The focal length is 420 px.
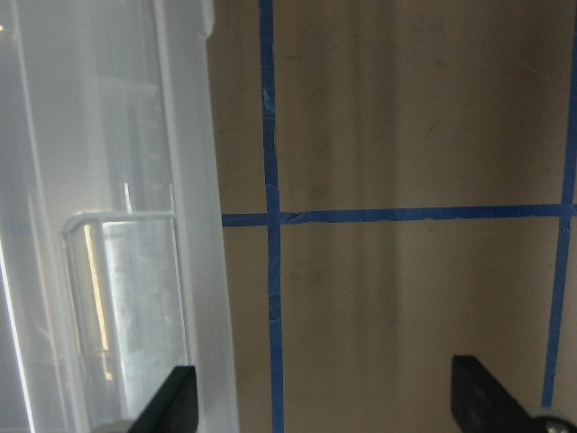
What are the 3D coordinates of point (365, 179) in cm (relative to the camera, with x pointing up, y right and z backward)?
(2.9, 5.9, -32.9)

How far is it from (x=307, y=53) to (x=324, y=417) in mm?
299

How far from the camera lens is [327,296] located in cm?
34.4

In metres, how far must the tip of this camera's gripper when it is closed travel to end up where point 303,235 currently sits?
0.180

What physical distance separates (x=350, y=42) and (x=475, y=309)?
23.8cm

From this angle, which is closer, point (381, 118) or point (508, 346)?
point (381, 118)

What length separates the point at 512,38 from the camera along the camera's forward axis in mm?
314

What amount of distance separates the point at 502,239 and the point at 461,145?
0.085 metres

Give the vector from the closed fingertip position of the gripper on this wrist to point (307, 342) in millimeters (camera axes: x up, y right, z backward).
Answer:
(-47, 3, -190)

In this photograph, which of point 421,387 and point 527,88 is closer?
point 527,88

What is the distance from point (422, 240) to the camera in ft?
1.113

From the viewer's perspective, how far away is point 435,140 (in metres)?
0.326

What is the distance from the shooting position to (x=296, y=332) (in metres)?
0.349

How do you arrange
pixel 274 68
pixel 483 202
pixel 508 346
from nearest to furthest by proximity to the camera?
1. pixel 274 68
2. pixel 483 202
3. pixel 508 346

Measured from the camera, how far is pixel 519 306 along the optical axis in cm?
35.2

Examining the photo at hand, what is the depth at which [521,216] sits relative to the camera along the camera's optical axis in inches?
13.34

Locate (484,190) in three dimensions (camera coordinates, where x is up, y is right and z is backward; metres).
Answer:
(0.021, 0.155, -0.334)

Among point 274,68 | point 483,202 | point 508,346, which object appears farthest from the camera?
point 508,346

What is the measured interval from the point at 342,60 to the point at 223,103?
0.309 feet

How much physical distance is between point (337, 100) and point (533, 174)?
6.59 inches

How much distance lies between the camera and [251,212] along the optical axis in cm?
33.0

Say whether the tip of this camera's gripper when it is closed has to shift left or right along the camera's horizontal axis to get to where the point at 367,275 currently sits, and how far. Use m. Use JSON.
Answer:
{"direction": "right", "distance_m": 0.051}

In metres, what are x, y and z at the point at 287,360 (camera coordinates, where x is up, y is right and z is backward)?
(-0.121, -0.003, -0.352)

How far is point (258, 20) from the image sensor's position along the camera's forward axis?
305 mm

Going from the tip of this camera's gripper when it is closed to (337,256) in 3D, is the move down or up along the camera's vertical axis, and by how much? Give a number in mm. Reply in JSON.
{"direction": "up", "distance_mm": 25}

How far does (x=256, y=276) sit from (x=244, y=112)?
0.424ft
